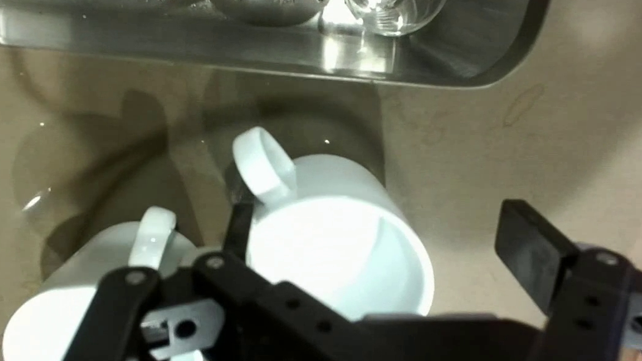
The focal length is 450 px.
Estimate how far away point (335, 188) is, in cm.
18.3
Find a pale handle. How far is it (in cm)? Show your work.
Position in the image: (265, 165)
Edges: (241, 133), (286, 197)
Size in pixels = √((286 - 241)² + (197 - 133)²) = 78 px
Actual size ≈ 3.2 cm
Depth = focal length · actual size / size in pixels = 450 · 3.2 / 78 = 18.5 cm
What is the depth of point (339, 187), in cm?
18.6
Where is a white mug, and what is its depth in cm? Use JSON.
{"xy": [143, 243], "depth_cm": 19.1}
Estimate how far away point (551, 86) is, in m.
0.229
